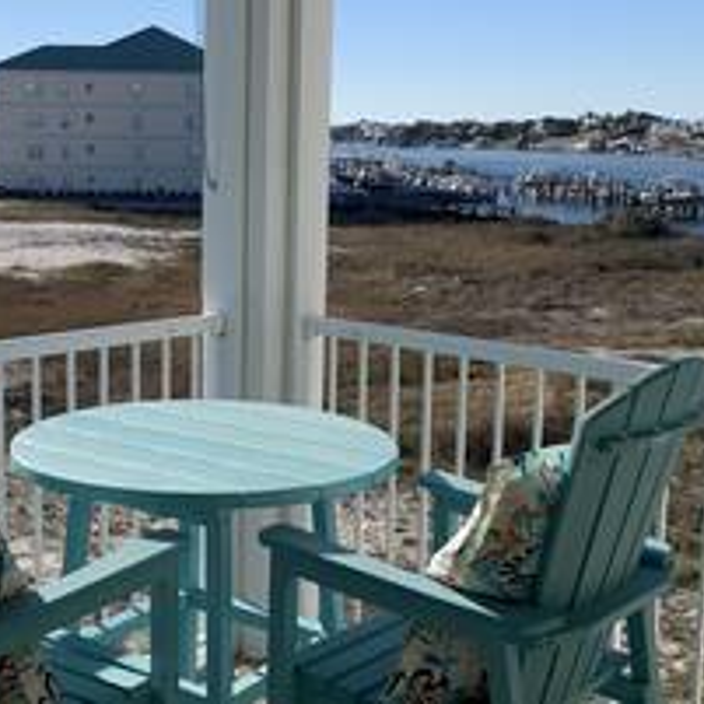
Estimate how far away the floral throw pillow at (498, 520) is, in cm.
216.8
